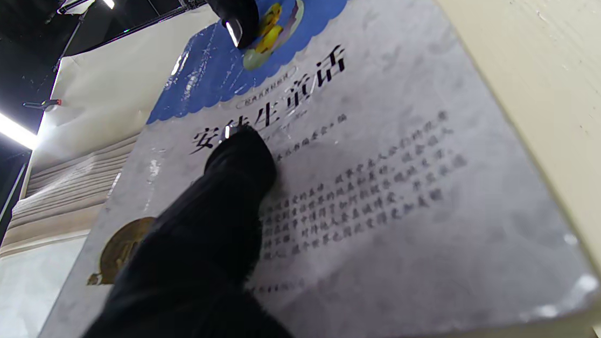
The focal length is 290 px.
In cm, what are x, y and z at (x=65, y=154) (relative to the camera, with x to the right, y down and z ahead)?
(-62.9, -3.9, 77.6)

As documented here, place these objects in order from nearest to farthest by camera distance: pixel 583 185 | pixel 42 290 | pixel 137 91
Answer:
pixel 583 185
pixel 42 290
pixel 137 91

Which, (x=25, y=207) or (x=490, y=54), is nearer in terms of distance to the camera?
(x=490, y=54)

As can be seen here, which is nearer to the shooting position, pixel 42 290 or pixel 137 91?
pixel 42 290

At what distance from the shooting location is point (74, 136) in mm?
800

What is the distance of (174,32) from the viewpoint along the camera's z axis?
897mm

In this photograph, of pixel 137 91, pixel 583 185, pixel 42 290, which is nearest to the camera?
pixel 583 185

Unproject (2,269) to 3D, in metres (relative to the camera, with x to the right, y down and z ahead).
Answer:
(-0.621, 0.210, 0.596)

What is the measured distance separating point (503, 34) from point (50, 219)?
2.985 feet

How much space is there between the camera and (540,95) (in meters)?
0.33

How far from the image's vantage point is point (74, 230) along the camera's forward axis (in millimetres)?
620

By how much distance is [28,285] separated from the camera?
567mm

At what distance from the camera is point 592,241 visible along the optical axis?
323 millimetres

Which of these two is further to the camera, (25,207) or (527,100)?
(25,207)

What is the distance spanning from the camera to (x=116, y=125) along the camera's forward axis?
0.79 m

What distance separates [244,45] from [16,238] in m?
0.78

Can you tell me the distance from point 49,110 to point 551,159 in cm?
118.8

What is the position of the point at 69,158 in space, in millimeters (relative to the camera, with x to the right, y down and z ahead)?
(-610, -28, 767)

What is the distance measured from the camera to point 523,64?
342mm

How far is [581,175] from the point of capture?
1.005 ft

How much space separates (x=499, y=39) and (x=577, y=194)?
20.4 cm

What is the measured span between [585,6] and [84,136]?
998 mm

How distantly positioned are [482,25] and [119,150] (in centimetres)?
80.3
